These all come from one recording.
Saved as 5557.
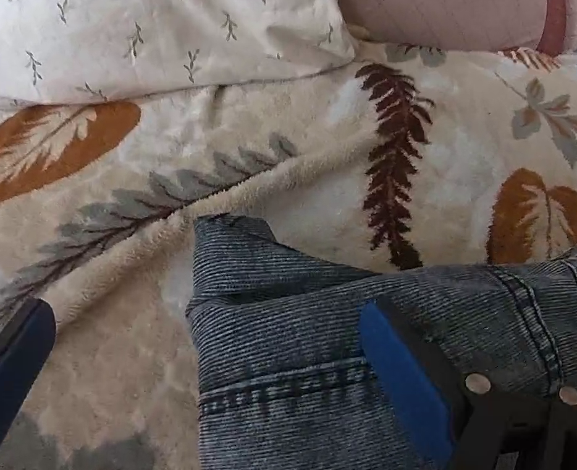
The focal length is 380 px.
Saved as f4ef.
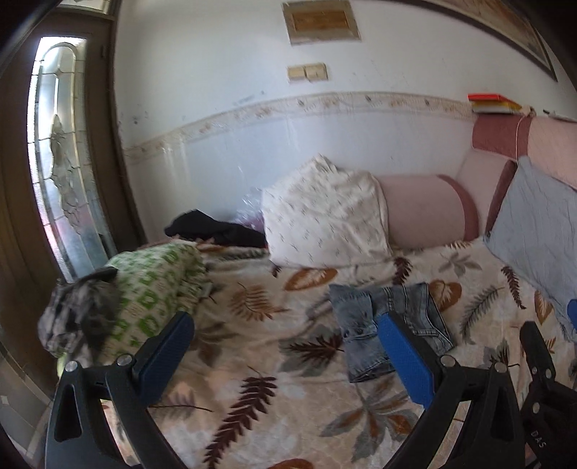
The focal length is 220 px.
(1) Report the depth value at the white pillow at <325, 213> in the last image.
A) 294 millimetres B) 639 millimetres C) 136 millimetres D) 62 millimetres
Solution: B) 639 millimetres
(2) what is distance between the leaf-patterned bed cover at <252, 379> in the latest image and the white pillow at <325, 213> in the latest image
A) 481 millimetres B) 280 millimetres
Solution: A) 481 millimetres
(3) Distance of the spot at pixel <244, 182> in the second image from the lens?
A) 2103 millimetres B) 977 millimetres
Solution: B) 977 millimetres
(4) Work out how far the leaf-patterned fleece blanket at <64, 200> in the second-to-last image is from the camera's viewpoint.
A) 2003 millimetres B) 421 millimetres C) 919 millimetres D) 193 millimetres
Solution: D) 193 millimetres
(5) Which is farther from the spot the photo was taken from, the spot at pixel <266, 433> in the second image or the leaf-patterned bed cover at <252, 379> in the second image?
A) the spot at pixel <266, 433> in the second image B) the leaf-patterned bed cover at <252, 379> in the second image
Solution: B) the leaf-patterned bed cover at <252, 379> in the second image
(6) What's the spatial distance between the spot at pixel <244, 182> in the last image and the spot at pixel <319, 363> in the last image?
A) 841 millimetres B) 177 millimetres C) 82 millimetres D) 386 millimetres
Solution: A) 841 millimetres
